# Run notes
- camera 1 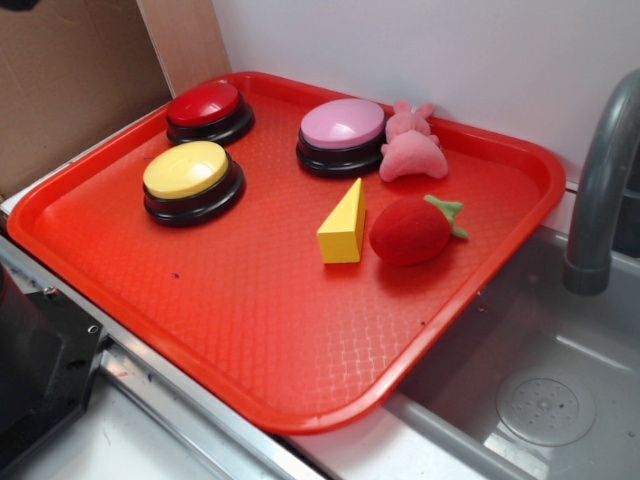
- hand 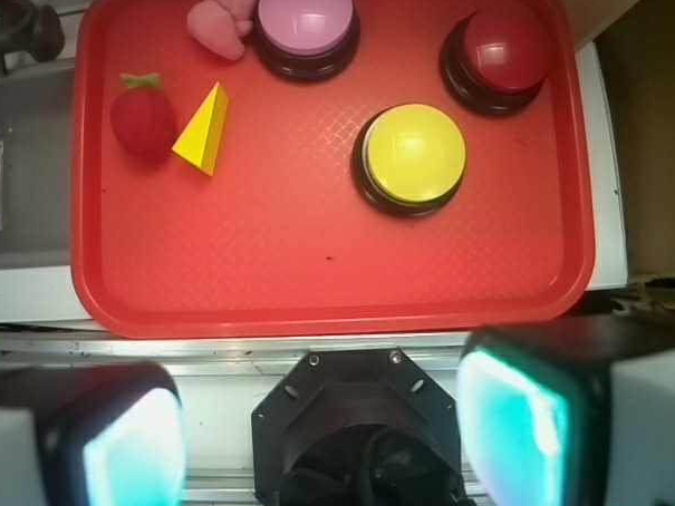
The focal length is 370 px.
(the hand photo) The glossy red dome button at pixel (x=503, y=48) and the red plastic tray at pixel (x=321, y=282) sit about two hundred twenty-eight millimetres from each other.
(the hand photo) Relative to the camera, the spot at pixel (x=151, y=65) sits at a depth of two hundred eighty-seven millimetres.
